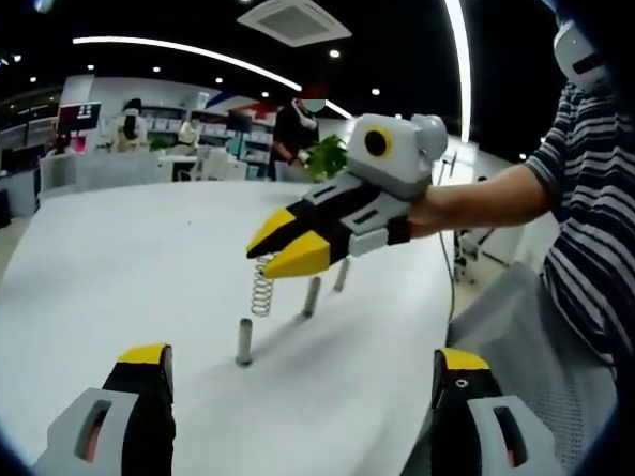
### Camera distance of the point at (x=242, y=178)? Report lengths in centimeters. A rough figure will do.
328 cm

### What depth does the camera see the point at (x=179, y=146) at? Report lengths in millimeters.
2701 mm

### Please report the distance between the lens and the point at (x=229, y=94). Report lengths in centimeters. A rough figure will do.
424 cm

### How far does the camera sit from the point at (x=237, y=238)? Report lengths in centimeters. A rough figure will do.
49 cm

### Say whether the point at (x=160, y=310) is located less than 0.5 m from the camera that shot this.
yes

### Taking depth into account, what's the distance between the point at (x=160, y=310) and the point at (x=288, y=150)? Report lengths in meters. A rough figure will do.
1.49 m

